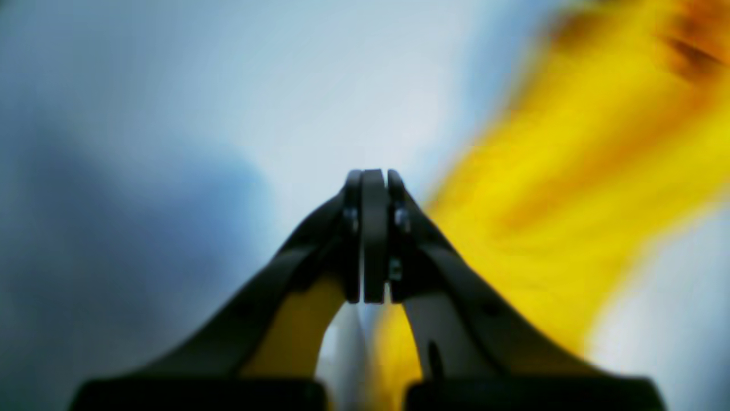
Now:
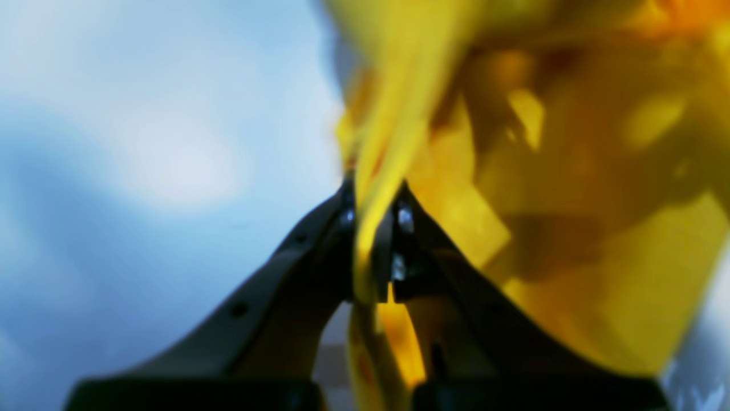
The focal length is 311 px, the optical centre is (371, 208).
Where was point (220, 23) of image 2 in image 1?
[442, 51]
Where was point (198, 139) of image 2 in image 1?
[412, 118]
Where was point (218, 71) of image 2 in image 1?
[435, 79]
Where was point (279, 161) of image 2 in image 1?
[462, 142]
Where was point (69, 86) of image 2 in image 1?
[338, 70]
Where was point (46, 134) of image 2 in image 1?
[316, 96]
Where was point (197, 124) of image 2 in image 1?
[413, 109]
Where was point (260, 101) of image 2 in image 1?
[457, 103]
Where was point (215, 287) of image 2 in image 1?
hidden
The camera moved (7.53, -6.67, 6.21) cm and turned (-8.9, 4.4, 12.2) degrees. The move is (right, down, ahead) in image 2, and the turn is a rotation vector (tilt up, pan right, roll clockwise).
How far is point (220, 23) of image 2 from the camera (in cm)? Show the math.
In image 1: (442, 51)
Lens distortion: small
With the camera's turn undone = (442, 51) rotated by (8.9, -4.4, -12.2) degrees = (380, -23)
Shift in x = 380 - 220 = 160 px
Pixels from centre = 380 - 371 = 9 px
Depth = (focal length × move right - pixels from centre × move ahead) / shift = (311 × 7.53 - 9 × 6.21) / 160 = (2341.83 - 55.89) / 160 = 2285.94 / 160 = 14.3 cm
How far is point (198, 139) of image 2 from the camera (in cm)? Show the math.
In image 1: (412, 118)
Lens distortion: small
With the camera's turn undone = (412, 118) rotated by (8.9, -4.4, -12.2) degrees = (363, 59)
Shift in x = 363 - 198 = 165 px
Pixels from centre = 363 - 371 = -8 px
Depth = (focal length × move right - pixels from centre × move ahead) / shift = (311 × 7.53 - (-8) × 6.21) / 165 = (2341.83 - (-49.68)) / 165 = 2391.51 / 165 = 14.5 cm
